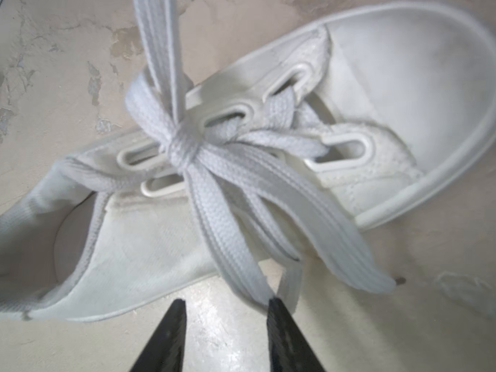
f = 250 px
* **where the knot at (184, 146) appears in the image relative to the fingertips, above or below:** above
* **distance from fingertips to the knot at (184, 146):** 6.2 centimetres
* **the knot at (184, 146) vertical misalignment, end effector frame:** up 5.8 centimetres
